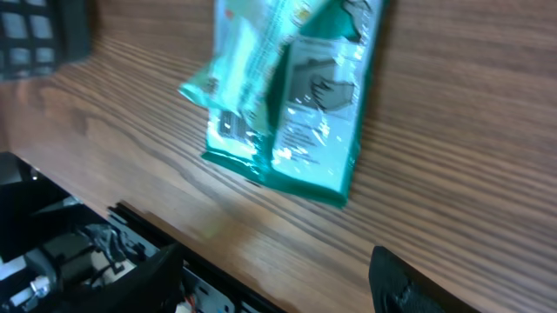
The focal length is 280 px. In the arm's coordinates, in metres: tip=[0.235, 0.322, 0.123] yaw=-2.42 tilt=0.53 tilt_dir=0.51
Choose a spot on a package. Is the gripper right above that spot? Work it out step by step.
Package: pixel (297, 156)
Spot straight below the gripper: (368, 154)
Gap right in the image ≈ -0.053 m
Gap up in the image ≈ -0.008 m
Image right, in the arm's axes = (cos(yaw), sin(yaw)) = (cos(-2.42), sin(-2.42)) = (-0.751, -0.661)
Image up, in the arm's axes = (-sin(yaw), cos(yaw)) = (0.661, -0.751)
Move = gap right × image right + gap up × image up = -0.053 × (-0.751, -0.661) + (-0.008) × (0.661, -0.751) = (0.035, 0.041) m
New position = tip + move = (0.235, 0.322) + (0.035, 0.041) = (0.270, 0.363) m
Length of the move = √(0.035² + 0.041²) = 0.054 m
Lined up (within 0.02 m)? 0.054 ≥ 0.02, so no
